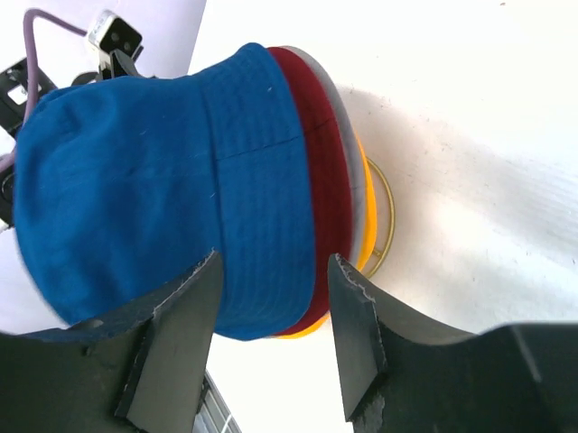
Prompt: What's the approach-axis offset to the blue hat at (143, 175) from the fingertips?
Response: About 5 cm along the axis.

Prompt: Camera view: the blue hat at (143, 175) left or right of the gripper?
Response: Left, that's it.

